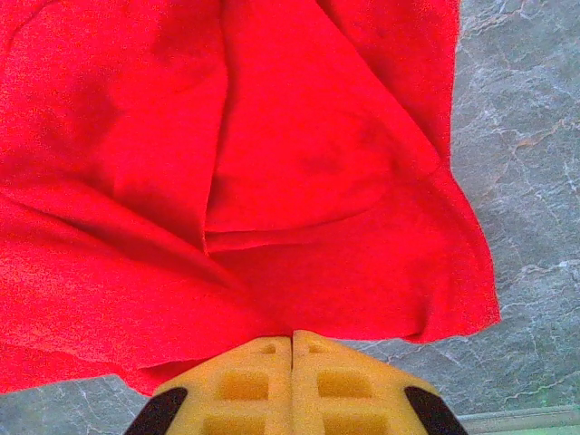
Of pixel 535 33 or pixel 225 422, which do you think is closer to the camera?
pixel 225 422

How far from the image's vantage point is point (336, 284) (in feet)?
0.47

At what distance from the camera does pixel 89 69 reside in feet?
0.40

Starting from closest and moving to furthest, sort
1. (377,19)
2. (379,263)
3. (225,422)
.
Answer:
(225,422), (377,19), (379,263)

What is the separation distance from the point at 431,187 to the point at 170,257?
96mm

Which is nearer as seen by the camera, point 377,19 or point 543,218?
point 377,19

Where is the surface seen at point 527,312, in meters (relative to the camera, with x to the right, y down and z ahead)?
(0.102, 0.043, 0.153)

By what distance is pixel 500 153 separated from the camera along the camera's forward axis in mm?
136

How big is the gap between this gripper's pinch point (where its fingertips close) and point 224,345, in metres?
0.03

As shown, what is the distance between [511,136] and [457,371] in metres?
0.11

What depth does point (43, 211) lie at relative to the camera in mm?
128

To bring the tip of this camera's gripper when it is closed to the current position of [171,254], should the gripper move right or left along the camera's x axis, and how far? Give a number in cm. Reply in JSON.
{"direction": "left", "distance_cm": 4.4}

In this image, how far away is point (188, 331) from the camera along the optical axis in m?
0.12

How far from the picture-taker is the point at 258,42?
122 millimetres

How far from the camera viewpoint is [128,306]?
117mm

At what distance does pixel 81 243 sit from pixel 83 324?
0.03m

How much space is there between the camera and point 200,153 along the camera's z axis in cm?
13.1

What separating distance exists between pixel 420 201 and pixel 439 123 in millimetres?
28

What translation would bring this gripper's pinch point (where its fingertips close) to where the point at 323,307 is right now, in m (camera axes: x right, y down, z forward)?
(0.012, 0.003, 0.051)

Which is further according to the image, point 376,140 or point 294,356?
point 376,140

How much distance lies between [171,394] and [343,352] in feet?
0.12

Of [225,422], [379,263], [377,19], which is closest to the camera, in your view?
[225,422]

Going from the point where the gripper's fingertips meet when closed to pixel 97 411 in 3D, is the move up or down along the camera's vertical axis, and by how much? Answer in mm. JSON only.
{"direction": "down", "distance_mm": 84}

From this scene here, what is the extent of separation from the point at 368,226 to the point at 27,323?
0.13 meters

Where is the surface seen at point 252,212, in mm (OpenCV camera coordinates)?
(-16, -1, 136)

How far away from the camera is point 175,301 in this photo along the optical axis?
0.387ft

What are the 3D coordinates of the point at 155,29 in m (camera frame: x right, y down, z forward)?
(-0.046, -0.062, 0.118)
